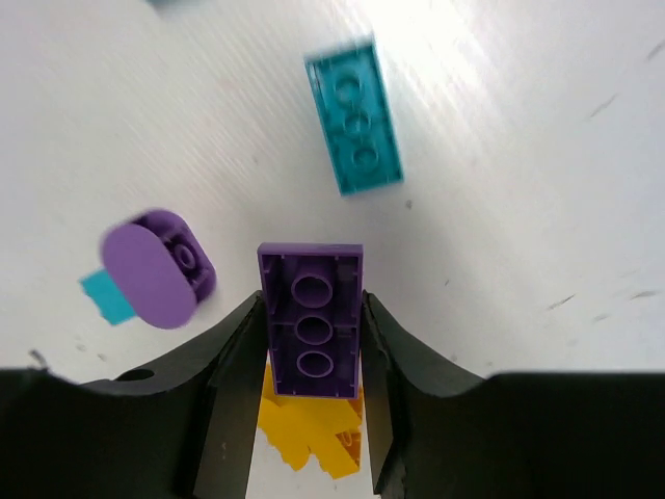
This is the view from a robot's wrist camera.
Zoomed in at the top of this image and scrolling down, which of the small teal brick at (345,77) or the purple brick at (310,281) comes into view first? the small teal brick
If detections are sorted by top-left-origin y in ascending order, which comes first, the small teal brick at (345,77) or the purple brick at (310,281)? the small teal brick
